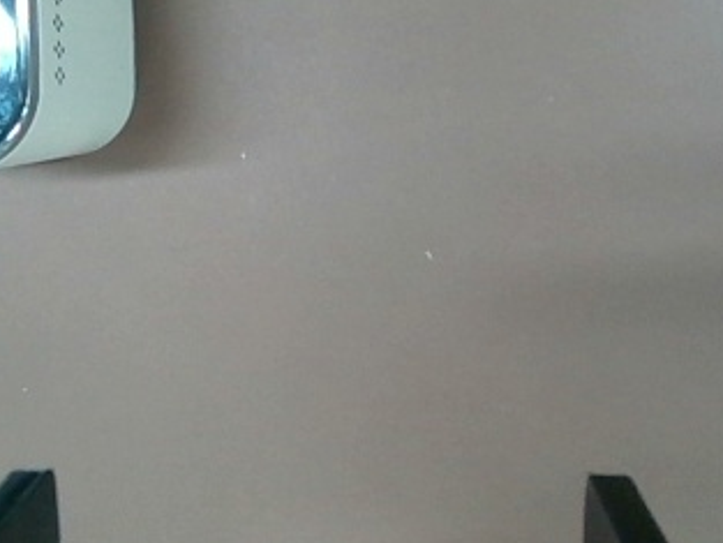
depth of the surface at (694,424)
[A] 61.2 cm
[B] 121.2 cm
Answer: [A]
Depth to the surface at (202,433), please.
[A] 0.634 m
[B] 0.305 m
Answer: [A]
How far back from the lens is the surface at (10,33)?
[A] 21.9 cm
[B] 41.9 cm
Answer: [B]
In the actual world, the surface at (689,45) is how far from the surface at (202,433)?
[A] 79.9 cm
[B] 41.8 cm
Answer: [B]
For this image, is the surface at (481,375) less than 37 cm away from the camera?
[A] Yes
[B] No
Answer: [B]
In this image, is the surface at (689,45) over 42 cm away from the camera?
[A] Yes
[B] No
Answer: [A]
